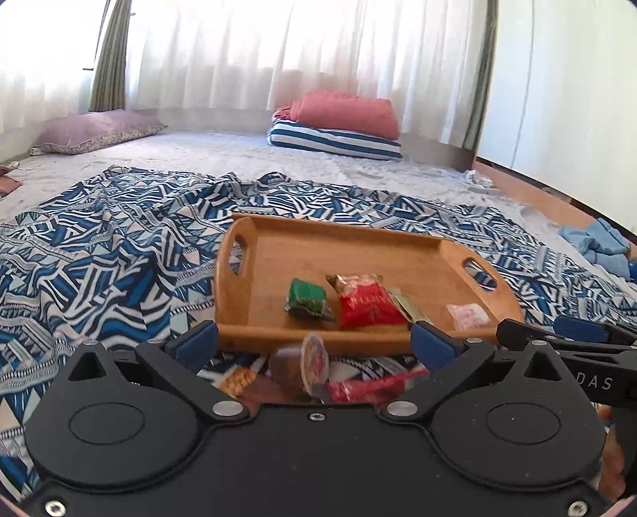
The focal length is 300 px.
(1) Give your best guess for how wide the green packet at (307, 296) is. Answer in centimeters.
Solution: 4.1 centimeters wide.
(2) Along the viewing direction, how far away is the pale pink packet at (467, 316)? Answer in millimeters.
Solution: 287 millimeters, roughly.
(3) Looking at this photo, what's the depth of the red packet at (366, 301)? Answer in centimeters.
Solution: I'd say 26.4 centimeters.
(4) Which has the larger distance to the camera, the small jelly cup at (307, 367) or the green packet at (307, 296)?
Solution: The green packet is farther.
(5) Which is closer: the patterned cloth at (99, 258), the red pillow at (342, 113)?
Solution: The patterned cloth is closest.
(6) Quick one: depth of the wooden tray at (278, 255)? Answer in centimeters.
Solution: Roughly 38.2 centimeters.
